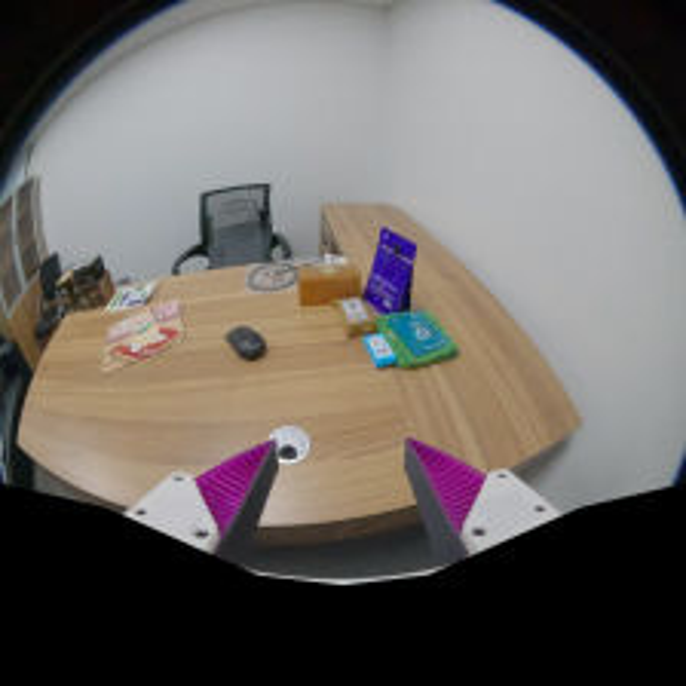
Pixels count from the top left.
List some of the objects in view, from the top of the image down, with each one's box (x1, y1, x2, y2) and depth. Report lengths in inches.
black office chair: [172, 184, 291, 276]; 47.7 in
purple pouch: [364, 227, 416, 315]; 24.6 in
small brown box: [297, 263, 361, 306]; 24.8 in
colorful card: [107, 282, 159, 312]; 26.6 in
small brown box: [334, 297, 377, 337]; 23.6 in
colorful card: [101, 300, 184, 374]; 22.3 in
green packet: [377, 309, 459, 368]; 23.0 in
black computer mouse: [227, 325, 266, 361]; 20.3 in
small blue box: [364, 334, 398, 368]; 21.4 in

